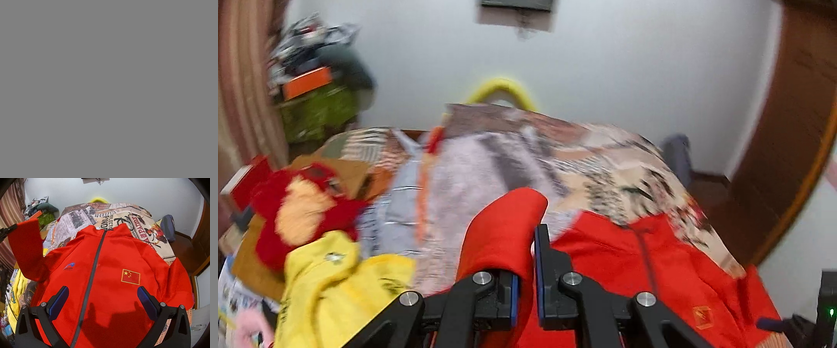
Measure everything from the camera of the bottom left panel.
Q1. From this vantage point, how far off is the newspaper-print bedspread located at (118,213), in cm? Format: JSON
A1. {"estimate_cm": 42.4}

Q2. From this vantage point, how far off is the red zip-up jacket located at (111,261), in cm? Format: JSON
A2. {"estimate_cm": 24.0}

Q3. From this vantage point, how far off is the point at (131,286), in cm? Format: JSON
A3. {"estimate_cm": 20.6}

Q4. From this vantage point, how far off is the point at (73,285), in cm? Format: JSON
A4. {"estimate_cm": 21.8}

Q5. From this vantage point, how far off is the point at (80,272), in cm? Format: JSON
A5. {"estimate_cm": 23.5}

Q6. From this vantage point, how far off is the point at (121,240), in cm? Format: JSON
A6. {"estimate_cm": 27.6}

